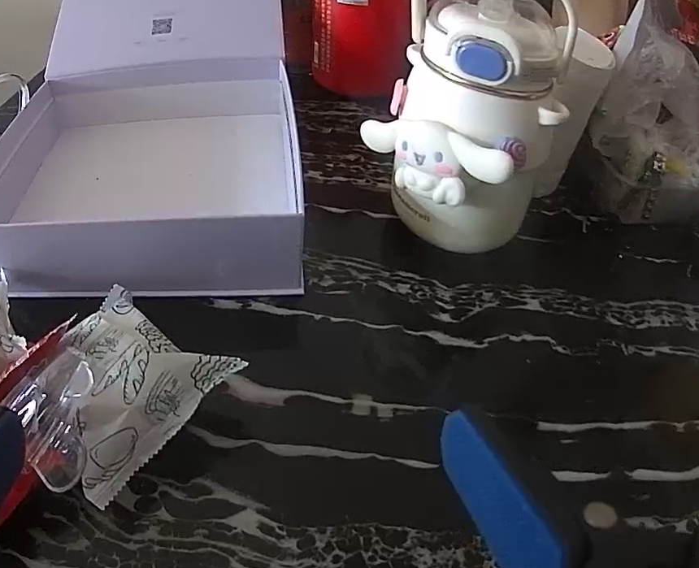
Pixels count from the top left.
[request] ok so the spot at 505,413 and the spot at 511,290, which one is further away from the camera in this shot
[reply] The spot at 511,290
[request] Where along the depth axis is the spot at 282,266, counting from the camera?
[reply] 28.3 centimetres
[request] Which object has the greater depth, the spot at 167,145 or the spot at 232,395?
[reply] The spot at 167,145
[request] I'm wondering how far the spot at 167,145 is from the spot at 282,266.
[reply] 19.4 centimetres
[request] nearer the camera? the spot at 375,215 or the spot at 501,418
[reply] The spot at 501,418
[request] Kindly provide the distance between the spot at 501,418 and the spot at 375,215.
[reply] 17.2 centimetres
